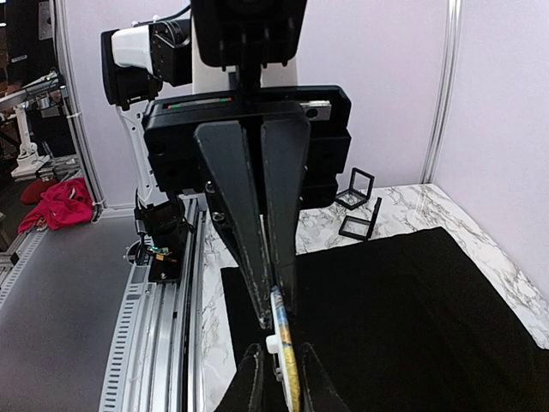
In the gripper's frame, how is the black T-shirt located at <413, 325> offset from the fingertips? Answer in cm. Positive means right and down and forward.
(+23.2, +27.8, +24.1)
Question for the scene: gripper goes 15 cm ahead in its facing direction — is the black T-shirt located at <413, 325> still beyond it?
Yep.
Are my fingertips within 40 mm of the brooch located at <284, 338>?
Yep.
